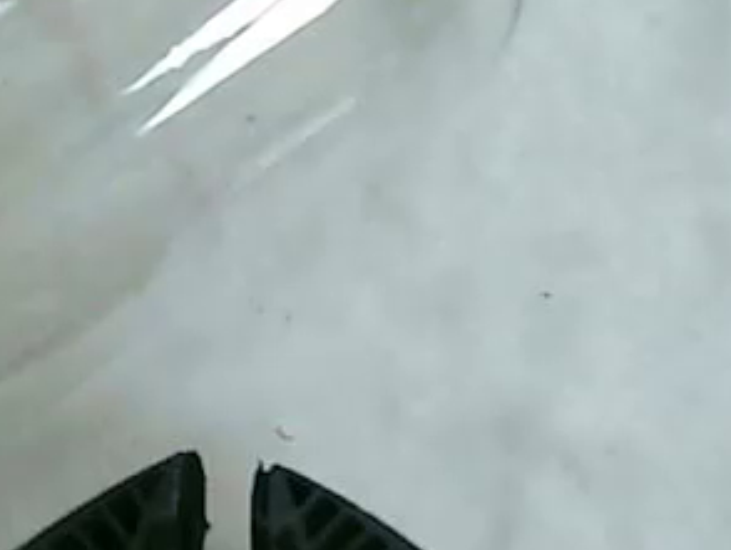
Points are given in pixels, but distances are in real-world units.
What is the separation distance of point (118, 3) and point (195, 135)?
25 mm

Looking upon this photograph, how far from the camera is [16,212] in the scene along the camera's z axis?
18.2cm

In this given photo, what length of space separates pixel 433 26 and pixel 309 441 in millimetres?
74

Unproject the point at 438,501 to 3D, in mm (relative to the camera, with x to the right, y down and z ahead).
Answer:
(12, 37, 185)

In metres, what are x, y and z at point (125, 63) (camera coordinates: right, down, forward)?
(-0.040, -0.035, 0.186)

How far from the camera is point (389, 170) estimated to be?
19.6 cm

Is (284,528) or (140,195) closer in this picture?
(284,528)

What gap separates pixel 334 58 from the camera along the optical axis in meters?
0.193

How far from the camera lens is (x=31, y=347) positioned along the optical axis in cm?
18.6

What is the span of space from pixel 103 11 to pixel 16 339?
57 mm

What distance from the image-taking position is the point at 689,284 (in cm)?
19.5

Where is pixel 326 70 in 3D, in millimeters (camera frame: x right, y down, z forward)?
(-7, -35, 193)

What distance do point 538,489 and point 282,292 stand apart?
5.4cm

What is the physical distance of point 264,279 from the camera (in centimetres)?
19.2

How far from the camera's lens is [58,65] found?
7.25 inches

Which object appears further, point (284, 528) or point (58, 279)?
point (58, 279)

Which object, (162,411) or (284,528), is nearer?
(284,528)

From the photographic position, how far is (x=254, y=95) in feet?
0.623

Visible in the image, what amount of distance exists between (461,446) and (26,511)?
74mm

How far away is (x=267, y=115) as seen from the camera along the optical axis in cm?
19.1

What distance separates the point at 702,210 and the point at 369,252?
0.057 meters
